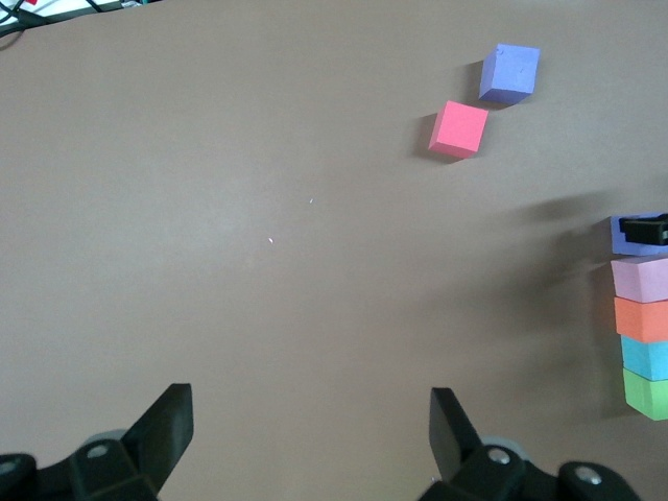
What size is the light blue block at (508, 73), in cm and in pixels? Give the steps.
True size ≈ 7.7 cm
Opposite edges: (482, 69), (535, 78)
Size in the image = √((535 − 482)² + (78 − 69)²) = 54 px
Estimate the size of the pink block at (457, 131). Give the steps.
True size ≈ 7.2 cm
Opposite edges: (451, 154), (465, 104)
Size in the image = √((465 − 451)² + (154 − 104)²) = 52 px
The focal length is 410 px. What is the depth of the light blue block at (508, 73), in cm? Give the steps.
Distance = focal length × true size ÷ size in the image = 410 × 7.7 ÷ 54 = 58.5 cm
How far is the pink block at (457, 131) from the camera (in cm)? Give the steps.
Distance = focal length × true size ÷ size in the image = 410 × 7.2 ÷ 52 = 56.8 cm
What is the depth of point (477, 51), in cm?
62.1
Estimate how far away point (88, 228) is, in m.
0.650
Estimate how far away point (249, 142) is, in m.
0.636
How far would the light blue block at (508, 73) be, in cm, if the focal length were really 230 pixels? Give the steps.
Distance = focal length × true size ÷ size in the image = 230 × 7.7 ÷ 54 = 32.8 cm
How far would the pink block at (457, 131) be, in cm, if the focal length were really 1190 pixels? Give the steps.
Distance = focal length × true size ÷ size in the image = 1190 × 7.2 ÷ 52 = 164.8 cm
